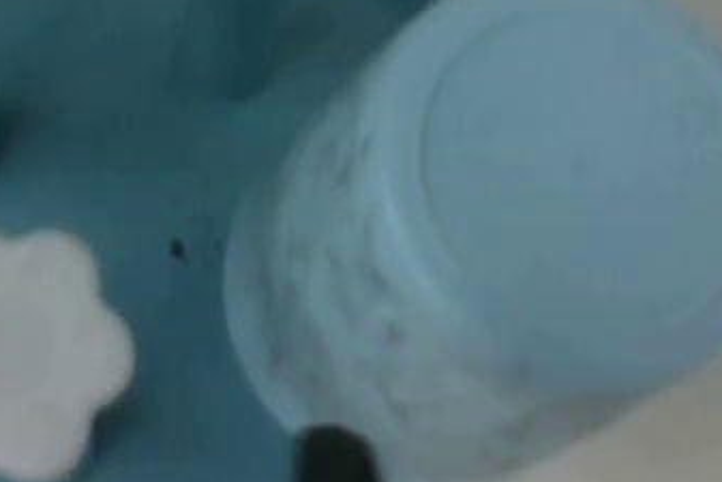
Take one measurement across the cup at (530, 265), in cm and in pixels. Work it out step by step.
Actual size ~ 6.1 cm
Edges: (353, 84), (652, 390)
Size in pixels = sqrt((652 - 353)**2 + (390 - 84)**2) = 428 px
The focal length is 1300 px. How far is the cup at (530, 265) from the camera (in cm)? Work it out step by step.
Distance = focal length * actual size / size in pixels = 1300 * 6.1 / 428 = 18.5 cm
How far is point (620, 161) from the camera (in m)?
0.180
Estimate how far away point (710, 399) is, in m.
0.319
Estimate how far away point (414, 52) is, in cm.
18.3
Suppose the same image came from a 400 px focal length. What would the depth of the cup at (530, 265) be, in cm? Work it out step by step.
Distance = focal length * actual size / size in pixels = 400 * 6.1 / 428 = 5.7 cm
